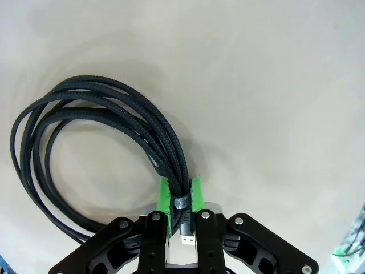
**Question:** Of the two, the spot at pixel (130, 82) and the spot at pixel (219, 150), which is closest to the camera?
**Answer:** the spot at pixel (130, 82)

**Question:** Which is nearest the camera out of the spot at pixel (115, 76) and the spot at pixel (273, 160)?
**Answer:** the spot at pixel (115, 76)

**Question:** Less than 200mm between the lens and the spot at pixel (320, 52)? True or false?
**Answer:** true

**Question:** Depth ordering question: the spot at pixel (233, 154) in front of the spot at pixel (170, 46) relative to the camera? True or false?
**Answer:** false

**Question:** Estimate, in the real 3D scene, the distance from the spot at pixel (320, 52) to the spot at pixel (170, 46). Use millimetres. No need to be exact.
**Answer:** around 109mm

